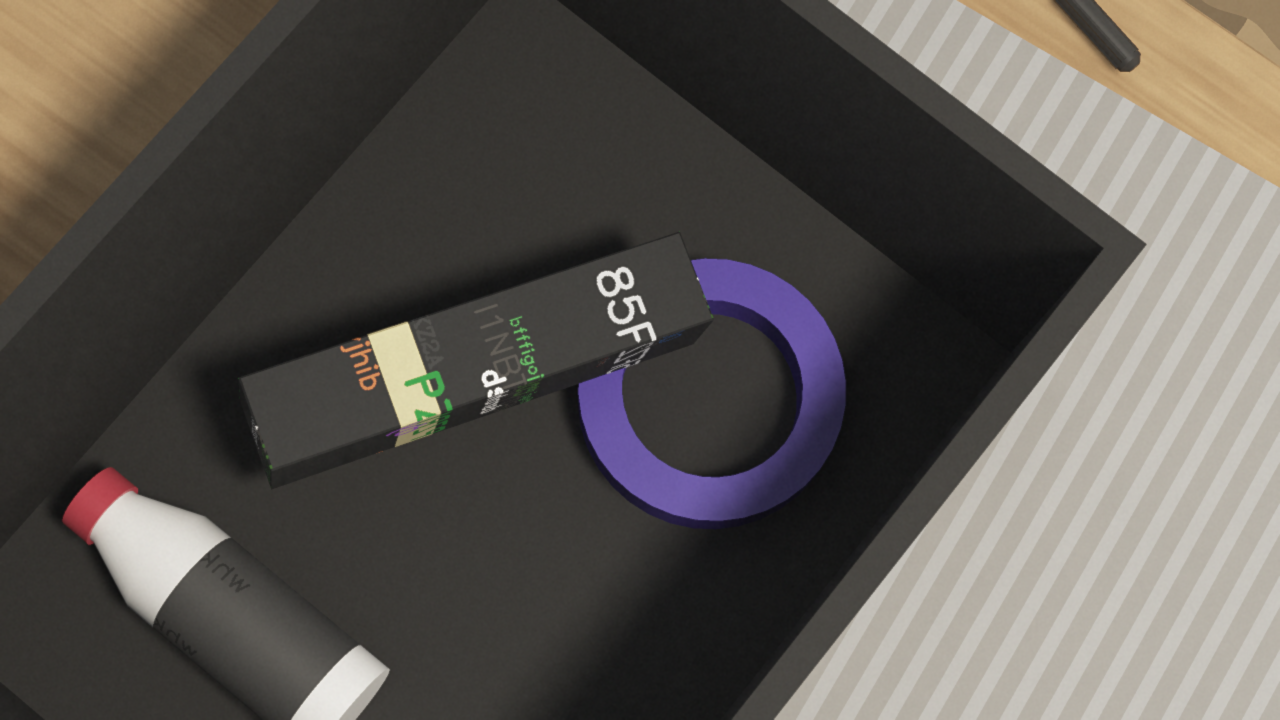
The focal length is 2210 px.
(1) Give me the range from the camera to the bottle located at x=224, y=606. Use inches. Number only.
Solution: 34.4
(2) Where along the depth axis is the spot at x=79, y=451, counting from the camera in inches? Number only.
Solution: 36.4
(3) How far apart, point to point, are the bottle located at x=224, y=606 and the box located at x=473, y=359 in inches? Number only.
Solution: 5.5
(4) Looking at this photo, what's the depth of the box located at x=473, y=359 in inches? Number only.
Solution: 34.1
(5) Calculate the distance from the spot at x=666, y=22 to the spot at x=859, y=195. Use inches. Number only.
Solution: 4.3
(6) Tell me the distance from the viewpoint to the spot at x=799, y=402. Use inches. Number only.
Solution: 36.9
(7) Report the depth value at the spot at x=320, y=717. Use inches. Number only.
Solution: 34.2
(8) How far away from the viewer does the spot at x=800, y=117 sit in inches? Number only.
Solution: 35.4
